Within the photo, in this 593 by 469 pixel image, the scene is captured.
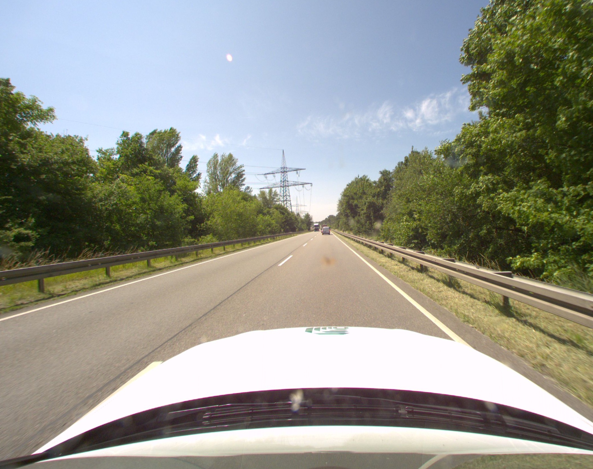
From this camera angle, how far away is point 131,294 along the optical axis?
6940mm

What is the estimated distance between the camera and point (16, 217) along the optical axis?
12.3 meters

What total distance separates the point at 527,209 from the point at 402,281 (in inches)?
138

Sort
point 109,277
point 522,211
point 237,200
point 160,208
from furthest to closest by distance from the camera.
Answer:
point 237,200, point 160,208, point 109,277, point 522,211

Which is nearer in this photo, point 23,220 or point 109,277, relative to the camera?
point 109,277

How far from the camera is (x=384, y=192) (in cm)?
3526

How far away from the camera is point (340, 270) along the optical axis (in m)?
9.34

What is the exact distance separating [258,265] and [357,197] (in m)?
43.4

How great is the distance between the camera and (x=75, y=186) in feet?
45.3

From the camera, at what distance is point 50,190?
1406 cm

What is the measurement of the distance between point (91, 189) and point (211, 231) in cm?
1513

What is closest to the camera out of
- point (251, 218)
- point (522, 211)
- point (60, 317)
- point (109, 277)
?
point (60, 317)

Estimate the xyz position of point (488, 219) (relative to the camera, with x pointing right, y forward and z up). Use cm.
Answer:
(903, 1162, 69)

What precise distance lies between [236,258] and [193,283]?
6.54 meters

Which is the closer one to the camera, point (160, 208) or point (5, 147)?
point (5, 147)

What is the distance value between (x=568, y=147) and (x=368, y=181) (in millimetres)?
48788

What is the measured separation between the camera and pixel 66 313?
5.58 meters

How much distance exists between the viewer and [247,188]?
2465 inches

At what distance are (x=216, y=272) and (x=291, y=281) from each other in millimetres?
3336

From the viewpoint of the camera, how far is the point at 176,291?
7.12 meters

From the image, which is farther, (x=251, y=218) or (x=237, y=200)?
(x=251, y=218)

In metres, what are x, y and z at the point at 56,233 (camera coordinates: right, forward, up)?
(-10.77, 13.32, 0.08)

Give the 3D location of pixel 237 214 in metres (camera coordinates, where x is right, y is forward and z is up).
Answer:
(-7.17, 34.38, 2.57)
